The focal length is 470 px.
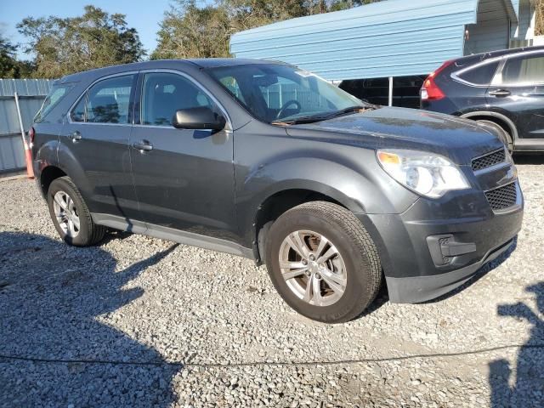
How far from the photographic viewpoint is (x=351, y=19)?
1295 centimetres

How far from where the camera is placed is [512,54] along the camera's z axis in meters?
6.80

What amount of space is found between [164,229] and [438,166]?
93.4 inches

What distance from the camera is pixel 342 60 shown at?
44.0 ft

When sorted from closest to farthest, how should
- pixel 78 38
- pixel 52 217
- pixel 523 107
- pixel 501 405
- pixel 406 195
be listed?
pixel 501 405
pixel 406 195
pixel 52 217
pixel 523 107
pixel 78 38

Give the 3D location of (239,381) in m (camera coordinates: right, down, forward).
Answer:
(-0.19, 1.01, 2.68)

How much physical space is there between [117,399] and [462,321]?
2219 millimetres

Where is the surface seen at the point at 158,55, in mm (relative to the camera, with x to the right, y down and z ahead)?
(-8932, -11676, 36875)

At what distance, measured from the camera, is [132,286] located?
4.02 m

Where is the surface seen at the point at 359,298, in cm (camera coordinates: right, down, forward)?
(55, 60, 296)

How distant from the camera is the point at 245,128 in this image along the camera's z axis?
11.1 ft

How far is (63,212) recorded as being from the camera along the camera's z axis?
5.12 meters

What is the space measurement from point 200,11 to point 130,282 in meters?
34.6

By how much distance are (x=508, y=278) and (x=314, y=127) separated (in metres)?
1.96

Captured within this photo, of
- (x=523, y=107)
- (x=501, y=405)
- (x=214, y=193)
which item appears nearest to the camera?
(x=501, y=405)

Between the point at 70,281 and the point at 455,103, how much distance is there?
5829 millimetres

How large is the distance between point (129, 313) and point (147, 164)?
3.99ft

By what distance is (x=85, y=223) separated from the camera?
189 inches

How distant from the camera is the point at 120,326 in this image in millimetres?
3340

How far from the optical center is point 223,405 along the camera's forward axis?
8.16 ft

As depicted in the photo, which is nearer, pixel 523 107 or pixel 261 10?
pixel 523 107

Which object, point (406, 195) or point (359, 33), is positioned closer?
point (406, 195)

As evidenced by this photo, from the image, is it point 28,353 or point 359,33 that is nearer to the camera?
point 28,353
